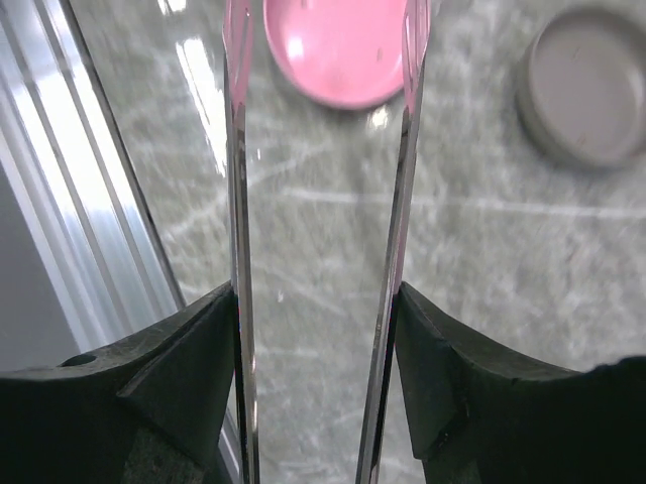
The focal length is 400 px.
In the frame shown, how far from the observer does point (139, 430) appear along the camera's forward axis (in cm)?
7.0

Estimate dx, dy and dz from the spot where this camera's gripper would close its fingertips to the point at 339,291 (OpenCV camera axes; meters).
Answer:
(0.013, 0.023, 0.164)

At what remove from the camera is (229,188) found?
305mm

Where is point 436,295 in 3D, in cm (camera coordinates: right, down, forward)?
(8.3, 4.4, 31.3)

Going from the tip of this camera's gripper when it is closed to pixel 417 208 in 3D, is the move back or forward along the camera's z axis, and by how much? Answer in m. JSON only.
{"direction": "forward", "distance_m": 0.155}

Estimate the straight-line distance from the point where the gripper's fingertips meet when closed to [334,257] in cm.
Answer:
16.1

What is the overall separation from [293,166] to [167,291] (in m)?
0.14

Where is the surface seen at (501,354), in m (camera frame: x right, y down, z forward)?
(0.034, 0.023, 0.080)

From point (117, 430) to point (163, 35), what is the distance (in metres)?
0.31

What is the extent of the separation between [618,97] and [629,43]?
0.04m

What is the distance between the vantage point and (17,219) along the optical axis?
30.8cm

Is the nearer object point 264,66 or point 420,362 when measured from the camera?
point 420,362

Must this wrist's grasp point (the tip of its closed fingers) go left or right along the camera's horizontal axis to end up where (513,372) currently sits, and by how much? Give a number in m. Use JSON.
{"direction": "right", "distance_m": 0.036}

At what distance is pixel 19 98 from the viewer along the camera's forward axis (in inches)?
11.71

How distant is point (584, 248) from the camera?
1.005ft

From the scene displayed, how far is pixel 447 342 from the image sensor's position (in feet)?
0.29

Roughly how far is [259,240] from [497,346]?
0.24 metres

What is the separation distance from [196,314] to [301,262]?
20.4 cm

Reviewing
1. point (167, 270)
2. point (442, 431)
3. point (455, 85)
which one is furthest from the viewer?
point (167, 270)

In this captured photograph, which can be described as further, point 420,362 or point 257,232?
point 257,232

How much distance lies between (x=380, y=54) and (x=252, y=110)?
10.2 centimetres

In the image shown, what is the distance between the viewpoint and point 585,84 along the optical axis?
0.29 metres

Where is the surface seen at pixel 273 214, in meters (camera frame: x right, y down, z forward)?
(-0.044, -0.020, 0.307)

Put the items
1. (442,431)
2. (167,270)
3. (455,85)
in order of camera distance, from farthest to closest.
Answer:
1. (167,270)
2. (455,85)
3. (442,431)

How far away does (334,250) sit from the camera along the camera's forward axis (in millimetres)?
309

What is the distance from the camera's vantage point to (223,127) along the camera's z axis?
299 millimetres
